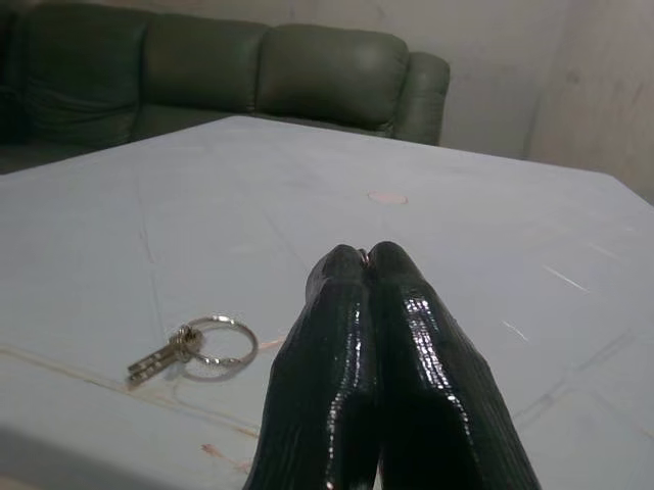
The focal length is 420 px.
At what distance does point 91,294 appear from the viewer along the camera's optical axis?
0.823 ft

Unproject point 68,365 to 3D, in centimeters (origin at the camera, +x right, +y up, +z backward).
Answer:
(-12.6, -6.1, -19.9)

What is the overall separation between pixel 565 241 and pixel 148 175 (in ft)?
1.51

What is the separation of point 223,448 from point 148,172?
38.1 centimetres

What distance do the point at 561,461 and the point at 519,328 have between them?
10.3 centimetres

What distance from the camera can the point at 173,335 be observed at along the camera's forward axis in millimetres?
226

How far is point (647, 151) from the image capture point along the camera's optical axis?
0.83m

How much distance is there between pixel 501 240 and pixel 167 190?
13.58 inches

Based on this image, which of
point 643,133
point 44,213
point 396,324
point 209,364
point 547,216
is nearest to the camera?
point 396,324

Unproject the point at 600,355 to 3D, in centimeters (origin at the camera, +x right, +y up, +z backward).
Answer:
(17.3, -7.2, -25.6)

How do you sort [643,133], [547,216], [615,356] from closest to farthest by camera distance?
[615,356], [547,216], [643,133]

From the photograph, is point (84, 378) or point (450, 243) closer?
point (84, 378)

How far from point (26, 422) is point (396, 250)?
0.18m

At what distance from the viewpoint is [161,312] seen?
24.2cm

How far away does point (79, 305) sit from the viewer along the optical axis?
24.0 cm

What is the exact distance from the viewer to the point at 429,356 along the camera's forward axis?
6.1cm

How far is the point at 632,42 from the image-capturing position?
977 mm

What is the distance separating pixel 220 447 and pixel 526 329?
209 millimetres

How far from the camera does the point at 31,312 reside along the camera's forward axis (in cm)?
23.0

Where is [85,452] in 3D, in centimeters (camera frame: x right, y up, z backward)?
(-9.6, -8.4, -16.1)

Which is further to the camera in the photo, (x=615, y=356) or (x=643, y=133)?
(x=643, y=133)

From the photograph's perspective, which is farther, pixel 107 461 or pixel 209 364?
pixel 209 364

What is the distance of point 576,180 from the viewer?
69.1 cm
